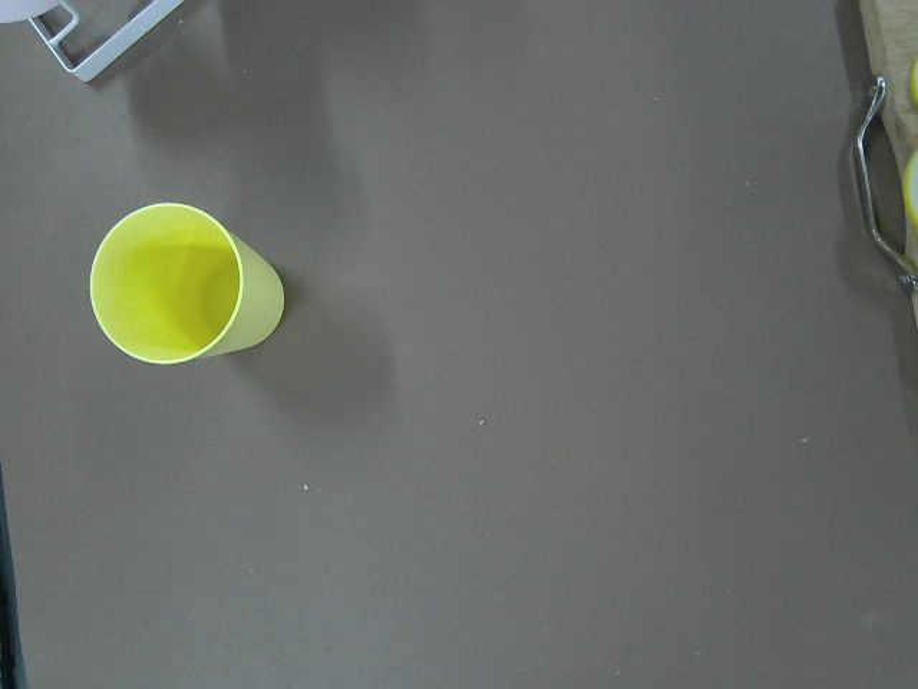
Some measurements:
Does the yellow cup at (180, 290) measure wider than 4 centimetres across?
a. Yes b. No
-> a
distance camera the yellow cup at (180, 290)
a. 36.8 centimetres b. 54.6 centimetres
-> a
